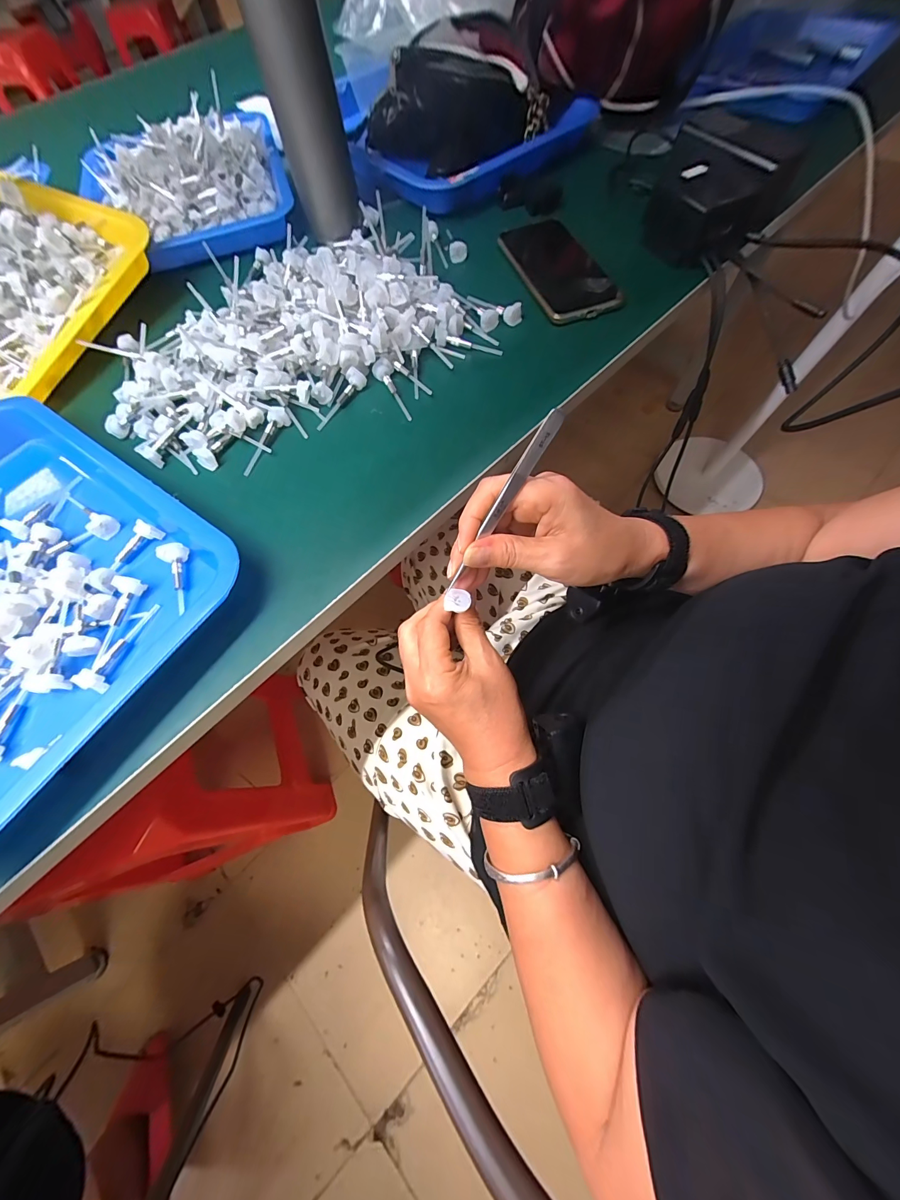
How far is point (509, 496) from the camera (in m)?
0.232
